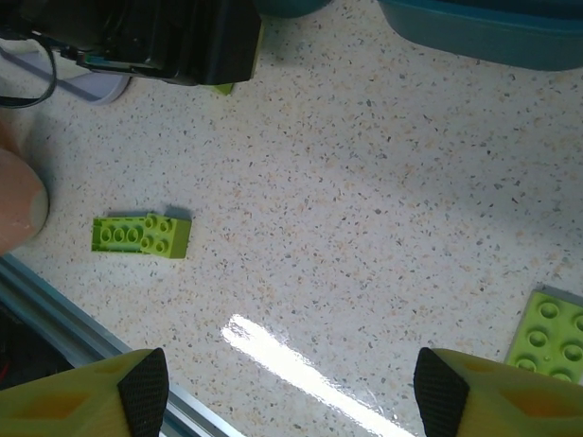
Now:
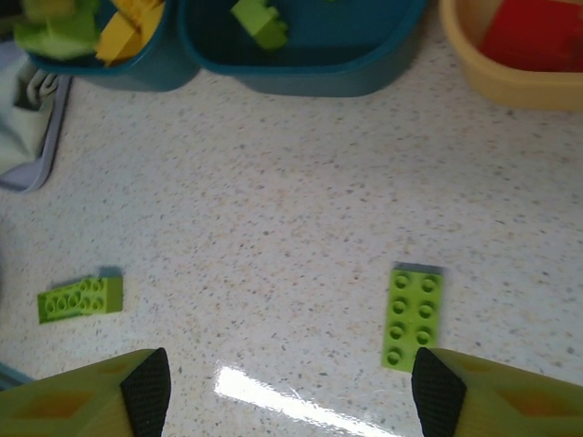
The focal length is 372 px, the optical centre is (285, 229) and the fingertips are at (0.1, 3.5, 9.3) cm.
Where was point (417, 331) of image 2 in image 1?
[554, 372]
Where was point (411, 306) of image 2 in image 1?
[553, 341]
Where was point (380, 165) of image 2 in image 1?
[549, 163]
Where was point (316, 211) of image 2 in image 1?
[448, 200]
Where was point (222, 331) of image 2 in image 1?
[299, 309]
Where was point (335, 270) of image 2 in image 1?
[457, 273]
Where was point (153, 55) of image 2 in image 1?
out of view
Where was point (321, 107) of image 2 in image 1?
[485, 75]
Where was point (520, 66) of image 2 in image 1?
out of view
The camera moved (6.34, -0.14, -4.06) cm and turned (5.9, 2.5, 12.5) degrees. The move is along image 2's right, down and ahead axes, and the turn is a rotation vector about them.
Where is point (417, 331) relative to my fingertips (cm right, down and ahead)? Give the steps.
Same point in image 1: (554, 372)
Lens distortion: small
Corrected for the turn = (554, 372) rotated by (-5.9, -2.5, -12.5) degrees = (568, 351)
Disparity in x = 568 - 417 = 151 px
Pixels from centre = 568 - 285 = 283 px
Depth = (focal length * move right - pixels from centre * move ahead) / disparity = (372 * 6.34 - 283 * (-4.06)) / 151 = (2358.48 - (-1148.98)) / 151 = 3507.46 / 151 = 23.2 cm
Right of the camera = (x - centre x) * depth / focal length = (417 - 285) * 23.2 / 372 = 8.2 cm
Down from the camera = (y - centre y) * depth / focal length = (331 - 229) * 23.2 / 372 = 6.4 cm
Offset = (right, down, depth) - fingertips = (8.2, 6.4, 23.2) - (0.1, 3.5, 9.3) = (8.1, 2.9, 13.9) cm
Between the fingers? no
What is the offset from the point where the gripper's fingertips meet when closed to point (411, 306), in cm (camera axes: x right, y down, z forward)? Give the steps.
Same point in image 1: (553, 341)
Lens distortion: small
Corrected for the turn = (553, 341) rotated by (-5.9, -2.5, -12.5) degrees = (558, 320)
Disparity in x = 558 - 411 = 147 px
Pixels from centre = 558 - 285 = 273 px
Depth = (focal length * move right - pixels from centre * move ahead) / disparity = (372 * 6.34 - 273 * (-4.06)) / 147 = (2358.48 - (-1108.38)) / 147 = 3466.86 / 147 = 23.6 cm
Right of the camera = (x - centre x) * depth / focal length = (411 - 285) * 23.6 / 372 = 8.0 cm
Down from the camera = (y - centre y) * depth / focal length = (306 - 229) * 23.6 / 372 = 4.9 cm
Offset = (right, down, depth) - fingertips = (8.0, 4.9, 23.6) - (0.1, 3.5, 9.3) = (7.9, 1.4, 14.3) cm
Between the fingers? no
